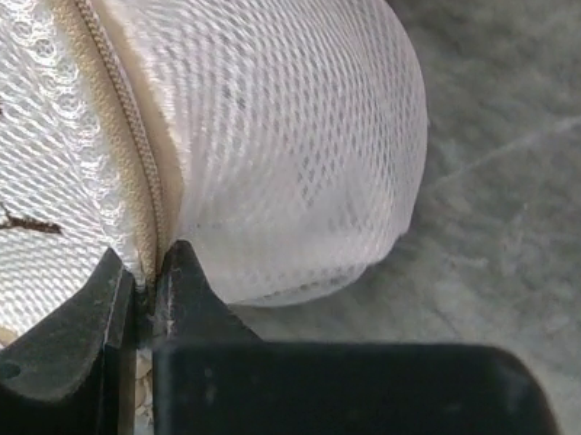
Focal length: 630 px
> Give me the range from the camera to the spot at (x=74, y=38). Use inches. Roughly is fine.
4
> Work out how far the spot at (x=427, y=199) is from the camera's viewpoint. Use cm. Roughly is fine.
29
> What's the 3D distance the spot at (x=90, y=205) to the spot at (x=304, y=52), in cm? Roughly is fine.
8
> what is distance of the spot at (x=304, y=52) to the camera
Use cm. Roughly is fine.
18
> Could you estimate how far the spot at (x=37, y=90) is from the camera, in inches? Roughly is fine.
5
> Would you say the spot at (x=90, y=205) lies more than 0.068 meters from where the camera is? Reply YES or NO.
YES
